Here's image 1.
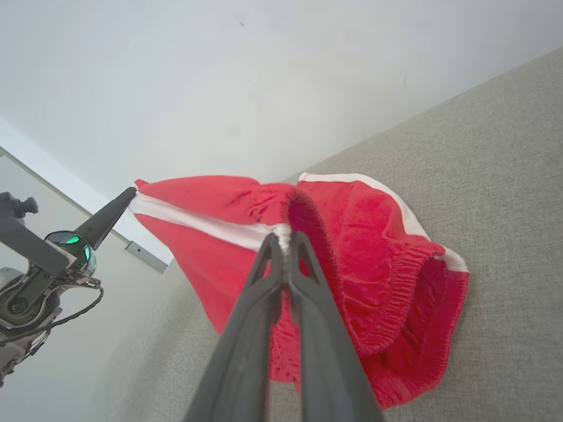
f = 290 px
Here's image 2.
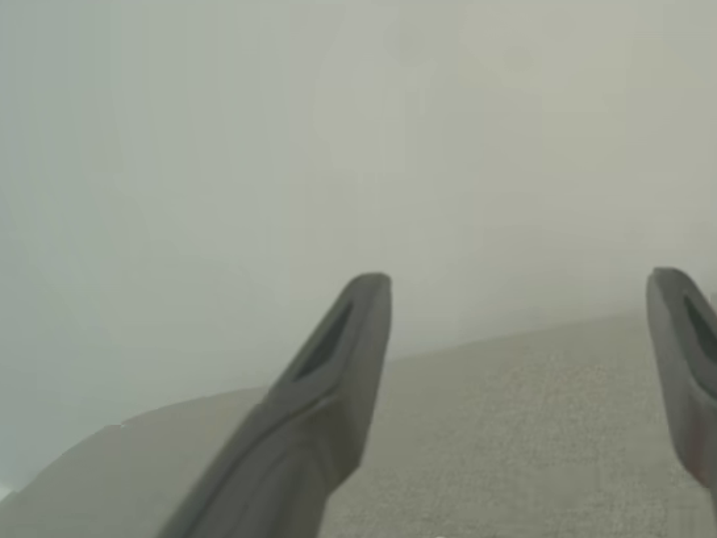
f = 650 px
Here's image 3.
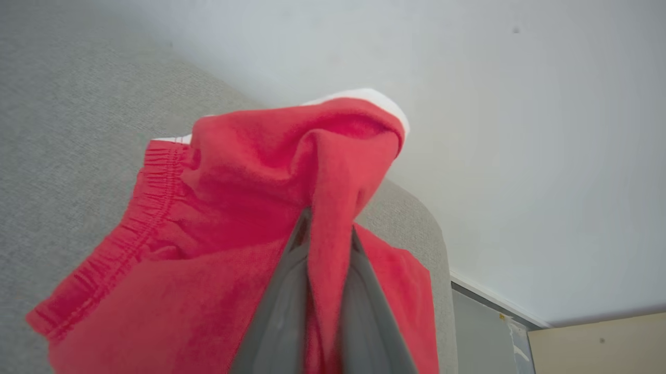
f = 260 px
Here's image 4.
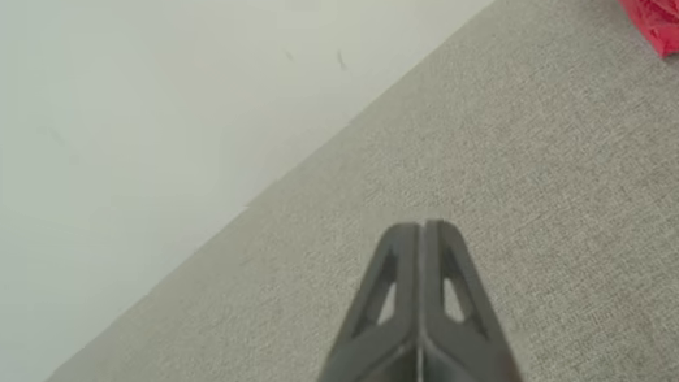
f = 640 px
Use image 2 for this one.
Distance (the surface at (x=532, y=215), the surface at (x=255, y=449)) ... 52 centimetres
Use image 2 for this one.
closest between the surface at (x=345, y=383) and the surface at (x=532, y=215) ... the surface at (x=345, y=383)
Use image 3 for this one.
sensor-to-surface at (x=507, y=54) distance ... 32 centimetres
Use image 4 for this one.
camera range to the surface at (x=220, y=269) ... 50 centimetres
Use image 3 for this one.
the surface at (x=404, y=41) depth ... 34 centimetres
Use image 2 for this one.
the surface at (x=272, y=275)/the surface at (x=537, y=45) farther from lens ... the surface at (x=272, y=275)
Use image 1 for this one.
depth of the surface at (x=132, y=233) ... 110 centimetres
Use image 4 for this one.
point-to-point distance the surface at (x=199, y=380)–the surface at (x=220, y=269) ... 13 centimetres
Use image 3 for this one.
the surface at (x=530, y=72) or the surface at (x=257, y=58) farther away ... the surface at (x=257, y=58)
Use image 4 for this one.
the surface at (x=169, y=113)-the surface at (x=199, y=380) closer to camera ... the surface at (x=199, y=380)
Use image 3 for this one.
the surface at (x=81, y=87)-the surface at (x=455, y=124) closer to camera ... the surface at (x=81, y=87)
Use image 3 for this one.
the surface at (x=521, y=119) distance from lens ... 38 centimetres
